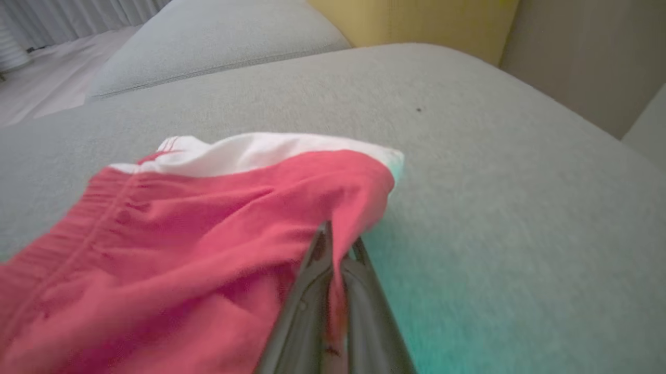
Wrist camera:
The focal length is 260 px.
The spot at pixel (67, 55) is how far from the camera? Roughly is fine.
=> 2.15 m
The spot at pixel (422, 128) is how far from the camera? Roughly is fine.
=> 0.20 m
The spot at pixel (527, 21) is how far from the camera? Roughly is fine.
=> 0.49 m
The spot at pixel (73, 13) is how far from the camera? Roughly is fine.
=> 2.48 m
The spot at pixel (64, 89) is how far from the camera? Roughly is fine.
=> 1.52 m
